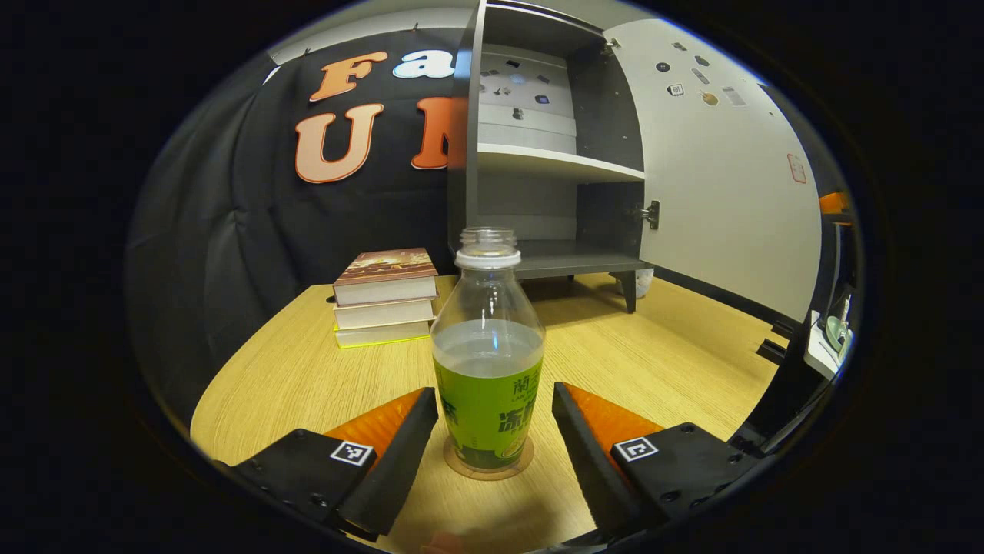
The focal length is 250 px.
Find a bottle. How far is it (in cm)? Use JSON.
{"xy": [487, 329], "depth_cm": 10.9}
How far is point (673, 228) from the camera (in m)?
0.326
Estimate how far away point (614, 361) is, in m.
0.305
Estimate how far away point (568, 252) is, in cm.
45.7
